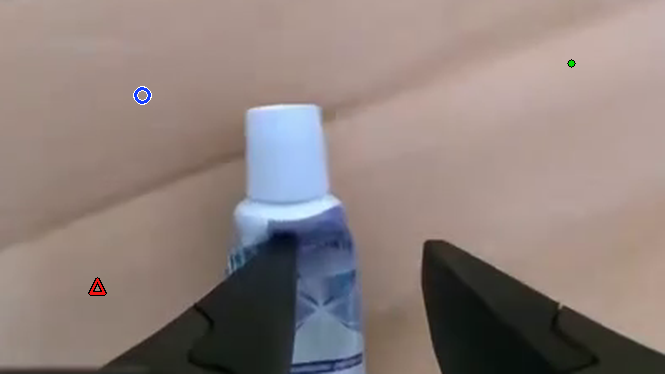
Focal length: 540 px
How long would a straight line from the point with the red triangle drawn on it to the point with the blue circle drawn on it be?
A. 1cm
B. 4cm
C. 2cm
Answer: B. 4cm
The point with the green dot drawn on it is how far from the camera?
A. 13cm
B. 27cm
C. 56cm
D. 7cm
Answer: A. 13cm
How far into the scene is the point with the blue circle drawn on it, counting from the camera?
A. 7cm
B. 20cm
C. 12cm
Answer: C. 12cm
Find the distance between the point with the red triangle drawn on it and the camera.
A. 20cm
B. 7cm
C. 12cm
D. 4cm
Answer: C. 12cm
